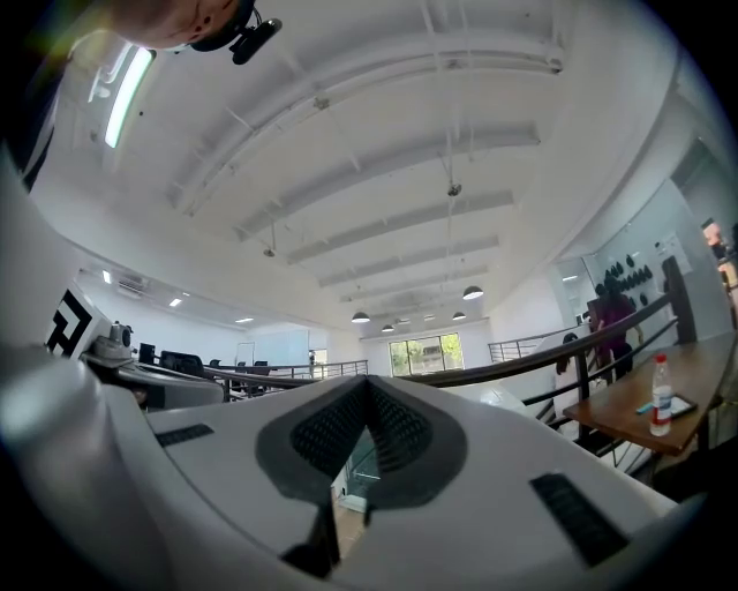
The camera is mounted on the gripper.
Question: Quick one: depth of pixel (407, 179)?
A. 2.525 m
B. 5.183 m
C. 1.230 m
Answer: A

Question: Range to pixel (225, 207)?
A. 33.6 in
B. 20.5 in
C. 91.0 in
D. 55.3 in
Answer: C

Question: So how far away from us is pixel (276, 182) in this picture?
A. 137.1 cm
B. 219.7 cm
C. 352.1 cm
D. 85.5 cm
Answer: B

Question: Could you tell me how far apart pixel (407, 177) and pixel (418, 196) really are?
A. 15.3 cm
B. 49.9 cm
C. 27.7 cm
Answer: B

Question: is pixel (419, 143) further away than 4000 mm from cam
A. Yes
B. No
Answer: B

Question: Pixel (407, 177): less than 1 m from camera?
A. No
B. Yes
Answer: A

